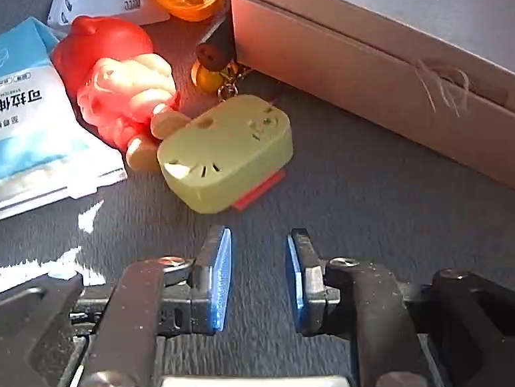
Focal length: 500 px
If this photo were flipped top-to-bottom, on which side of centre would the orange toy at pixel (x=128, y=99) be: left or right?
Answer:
Left
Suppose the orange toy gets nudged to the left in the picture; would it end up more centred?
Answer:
No
